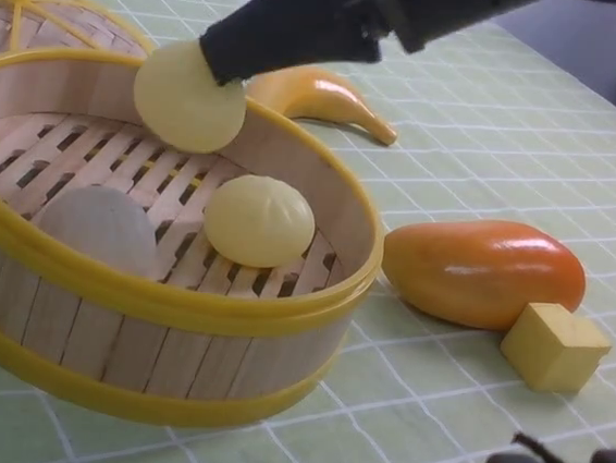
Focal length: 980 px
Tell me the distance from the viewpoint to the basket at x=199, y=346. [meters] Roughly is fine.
Looks like 0.39 meters.
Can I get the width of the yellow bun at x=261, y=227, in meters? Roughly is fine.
Somewhere near 0.05 meters.
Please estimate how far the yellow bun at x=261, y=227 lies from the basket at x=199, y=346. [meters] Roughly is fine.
Roughly 0.09 meters.
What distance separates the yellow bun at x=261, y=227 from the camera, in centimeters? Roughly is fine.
Roughly 46 centimeters from the viewpoint.
